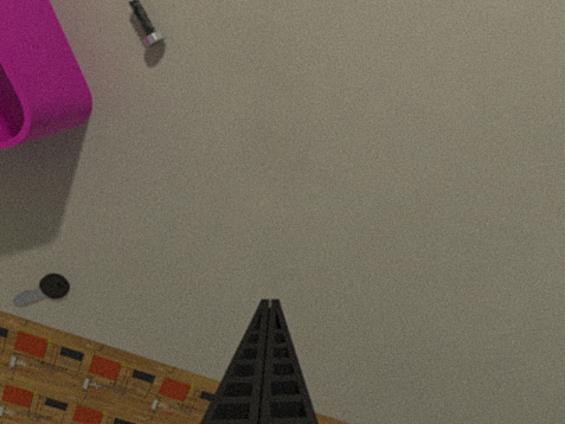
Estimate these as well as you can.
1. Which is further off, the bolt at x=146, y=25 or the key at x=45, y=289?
Looks like the key.
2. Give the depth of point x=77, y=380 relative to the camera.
The depth is 133.8 cm.
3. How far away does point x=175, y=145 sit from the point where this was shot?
About 23.7 cm.
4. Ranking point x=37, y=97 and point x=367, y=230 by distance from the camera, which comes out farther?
Probably point x=367, y=230.
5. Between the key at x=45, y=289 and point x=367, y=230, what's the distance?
The distance is about 22.7 cm.
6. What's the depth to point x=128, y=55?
Depth: 21.8 cm.
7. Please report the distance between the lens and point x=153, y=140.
The depth is 23.6 cm.
